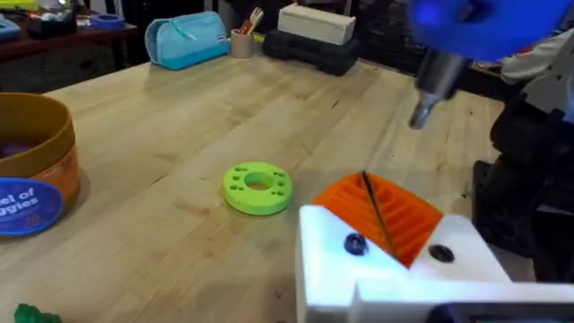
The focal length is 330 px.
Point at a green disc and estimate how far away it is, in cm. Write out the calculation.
Position in the image: (257, 184)
Edges: (223, 188), (291, 188)
Apparent size = 291 - 223 = 68 px
Real size: about 8.5 cm
Depth = focal length * real size / apparent size = 330 * 8.5 / 68 = 41.2 cm
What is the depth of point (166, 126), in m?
0.53
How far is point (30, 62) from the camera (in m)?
2.20
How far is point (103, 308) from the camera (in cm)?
28.3
